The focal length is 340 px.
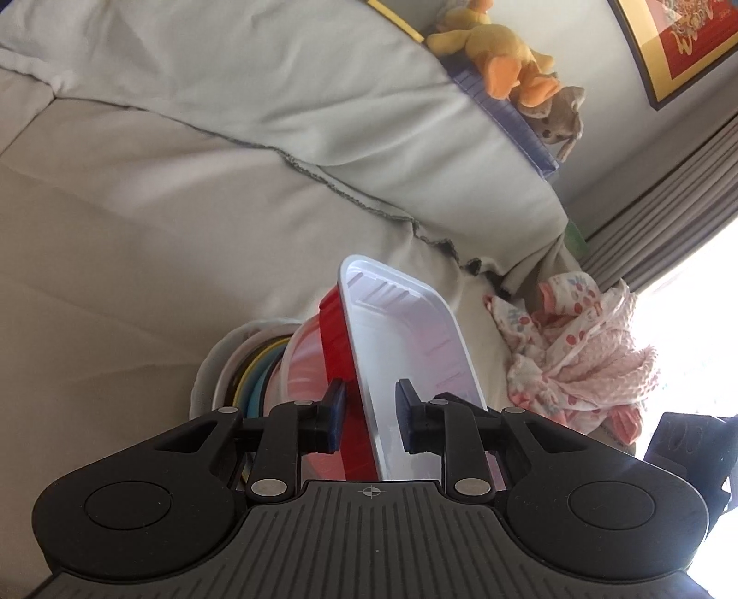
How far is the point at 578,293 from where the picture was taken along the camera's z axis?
71.8 centimetres

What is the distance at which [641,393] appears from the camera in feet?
1.813

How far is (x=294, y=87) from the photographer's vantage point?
42.9 cm

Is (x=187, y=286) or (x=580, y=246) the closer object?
(x=187, y=286)

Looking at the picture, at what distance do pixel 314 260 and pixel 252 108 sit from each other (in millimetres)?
259

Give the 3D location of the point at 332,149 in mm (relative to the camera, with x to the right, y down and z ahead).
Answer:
(-65, -256, 528)

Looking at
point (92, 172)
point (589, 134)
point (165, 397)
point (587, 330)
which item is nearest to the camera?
point (165, 397)

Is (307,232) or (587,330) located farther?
(587,330)

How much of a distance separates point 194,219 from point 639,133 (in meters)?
1.331

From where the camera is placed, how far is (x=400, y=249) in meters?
0.578

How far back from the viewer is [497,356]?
66.4 cm

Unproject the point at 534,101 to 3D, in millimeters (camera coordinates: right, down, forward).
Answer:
(265, -331, 444)

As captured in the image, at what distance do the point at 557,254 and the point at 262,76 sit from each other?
0.808m

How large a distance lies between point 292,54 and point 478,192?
1.512 ft

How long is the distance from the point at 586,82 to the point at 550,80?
1.762 feet

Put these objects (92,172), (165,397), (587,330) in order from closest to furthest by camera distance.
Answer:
(165,397) < (92,172) < (587,330)

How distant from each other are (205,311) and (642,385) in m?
0.796

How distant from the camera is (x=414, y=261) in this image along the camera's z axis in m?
0.607

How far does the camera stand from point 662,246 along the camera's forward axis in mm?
766

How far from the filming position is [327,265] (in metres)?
0.441

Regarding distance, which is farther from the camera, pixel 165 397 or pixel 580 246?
pixel 580 246

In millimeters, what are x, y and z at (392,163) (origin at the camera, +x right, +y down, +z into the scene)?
(37, -250, 576)

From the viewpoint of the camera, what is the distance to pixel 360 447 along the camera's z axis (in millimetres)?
123
